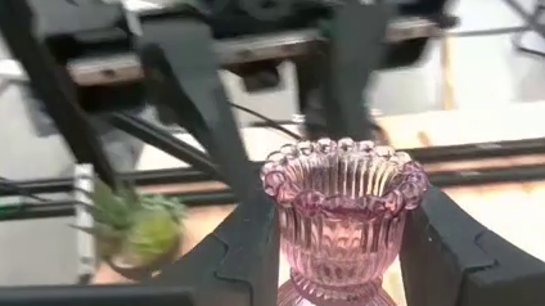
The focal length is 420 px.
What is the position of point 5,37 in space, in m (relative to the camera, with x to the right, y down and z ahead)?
(-0.302, -0.131, 0.475)

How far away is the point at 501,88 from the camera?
2.210 metres

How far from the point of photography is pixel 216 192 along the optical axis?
0.662 m

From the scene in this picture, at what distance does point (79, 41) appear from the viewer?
6.74 inches

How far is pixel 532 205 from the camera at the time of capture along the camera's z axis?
1.867 feet

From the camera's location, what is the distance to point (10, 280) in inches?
64.48

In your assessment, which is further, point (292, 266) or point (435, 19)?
point (435, 19)

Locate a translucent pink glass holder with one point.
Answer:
(342, 220)

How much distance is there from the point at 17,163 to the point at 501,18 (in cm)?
313.2

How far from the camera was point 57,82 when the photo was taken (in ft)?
1.698

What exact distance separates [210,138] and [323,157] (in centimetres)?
6.6

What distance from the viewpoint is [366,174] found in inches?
4.19

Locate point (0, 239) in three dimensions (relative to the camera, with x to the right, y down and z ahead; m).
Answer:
(-1.136, 0.361, 1.806)

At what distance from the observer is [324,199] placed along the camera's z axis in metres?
0.092

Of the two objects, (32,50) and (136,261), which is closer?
(32,50)

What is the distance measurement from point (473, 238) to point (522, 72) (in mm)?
2671

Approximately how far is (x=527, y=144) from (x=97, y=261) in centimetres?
66.8

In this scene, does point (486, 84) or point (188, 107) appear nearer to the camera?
point (188, 107)
